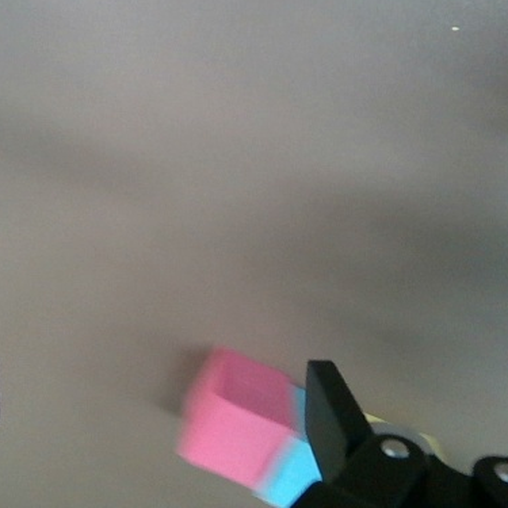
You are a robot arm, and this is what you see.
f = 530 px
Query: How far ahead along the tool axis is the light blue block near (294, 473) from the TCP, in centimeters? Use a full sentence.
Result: Along the tool axis, the light blue block near (294, 473) sits beyond the tool tip by 19.6 cm.
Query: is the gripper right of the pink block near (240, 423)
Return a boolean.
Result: False
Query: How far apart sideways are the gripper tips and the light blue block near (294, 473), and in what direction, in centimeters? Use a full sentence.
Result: Measured left/right from the fingertips, the light blue block near (294, 473) sits 8.8 cm right.
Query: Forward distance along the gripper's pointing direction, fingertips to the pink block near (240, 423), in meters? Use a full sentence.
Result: The approach-axis offset between the TCP and the pink block near (240, 423) is 0.189 m.
